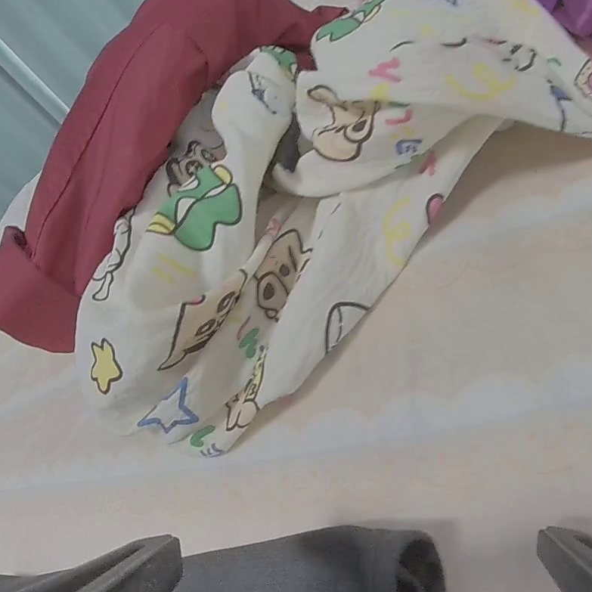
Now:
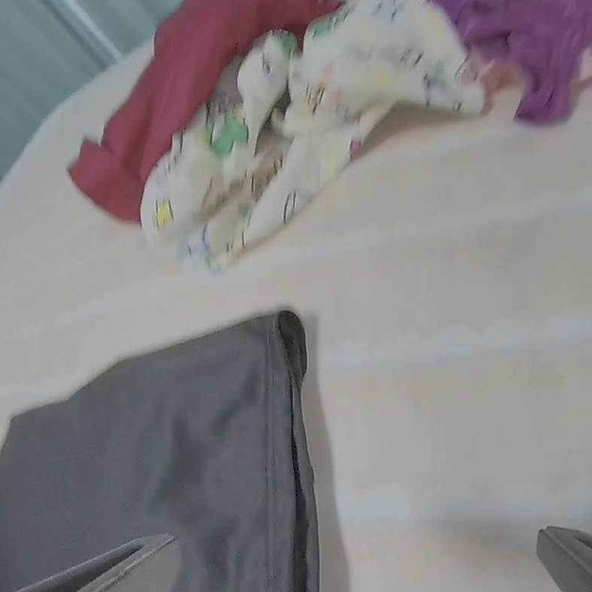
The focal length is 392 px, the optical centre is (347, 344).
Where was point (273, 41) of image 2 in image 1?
[262, 57]
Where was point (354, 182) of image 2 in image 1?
[443, 276]
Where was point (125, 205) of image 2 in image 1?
[58, 334]
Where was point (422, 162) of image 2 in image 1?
[562, 231]
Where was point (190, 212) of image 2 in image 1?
[150, 362]
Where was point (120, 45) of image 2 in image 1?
hidden
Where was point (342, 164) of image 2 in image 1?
[412, 243]
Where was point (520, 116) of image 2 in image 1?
out of view
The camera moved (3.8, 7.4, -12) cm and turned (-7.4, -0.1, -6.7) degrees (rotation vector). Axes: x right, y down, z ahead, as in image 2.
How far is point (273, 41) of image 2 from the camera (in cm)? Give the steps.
Same point in image 1: (262, 57)
Lens distortion: too large to triangulate
Depth ≈ 28.1 cm
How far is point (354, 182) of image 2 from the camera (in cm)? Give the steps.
Same point in image 1: (443, 276)
Lens distortion: too large to triangulate
Depth ≈ 26.9 cm
